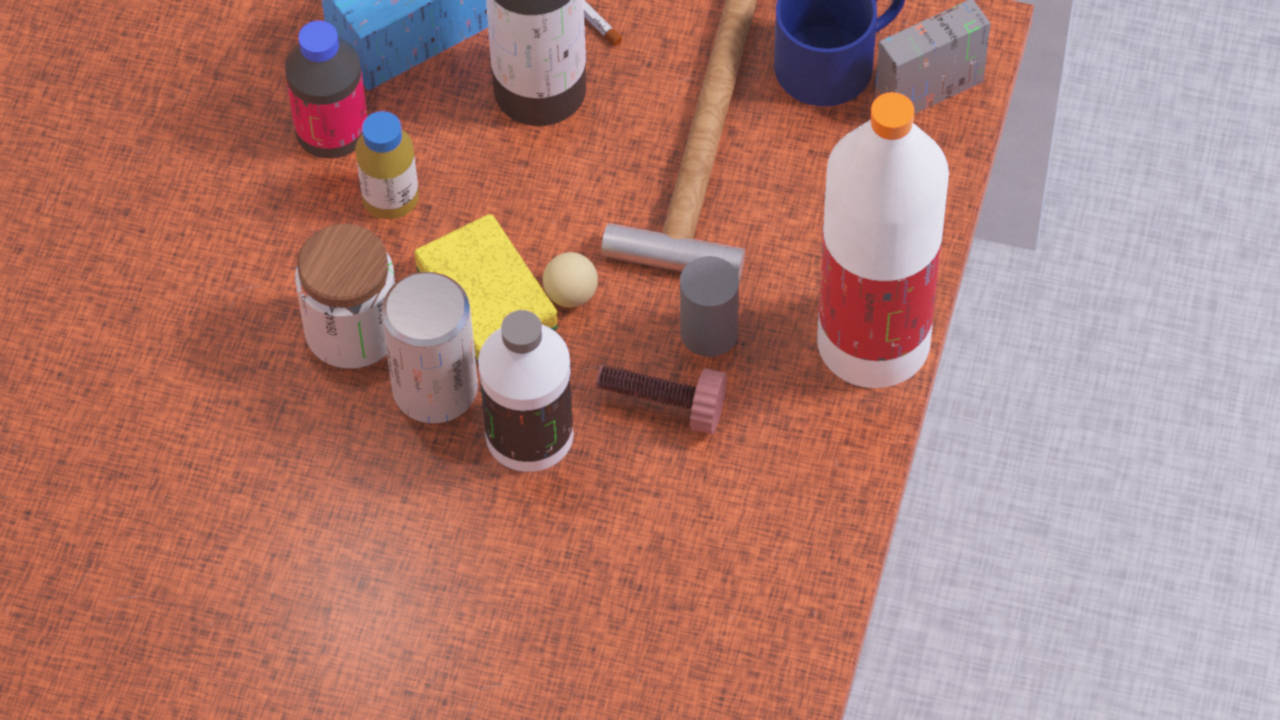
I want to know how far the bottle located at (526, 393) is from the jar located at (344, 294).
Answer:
0.17 m
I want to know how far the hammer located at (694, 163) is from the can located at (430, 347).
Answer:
0.31 m
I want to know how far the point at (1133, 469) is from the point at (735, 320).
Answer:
0.92 m
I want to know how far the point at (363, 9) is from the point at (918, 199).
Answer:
0.55 m
